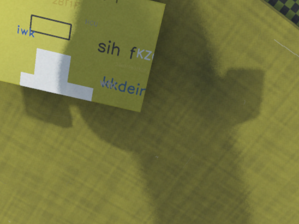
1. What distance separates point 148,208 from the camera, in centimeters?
Approx. 20.2 cm.
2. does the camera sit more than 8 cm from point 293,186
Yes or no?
Yes.
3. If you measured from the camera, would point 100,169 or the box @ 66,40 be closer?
The box @ 66,40.
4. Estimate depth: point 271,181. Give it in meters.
Approx. 0.194 m.
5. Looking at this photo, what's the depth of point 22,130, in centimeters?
Approx. 18.5 cm.
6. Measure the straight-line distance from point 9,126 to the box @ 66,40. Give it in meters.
Approx. 0.083 m.
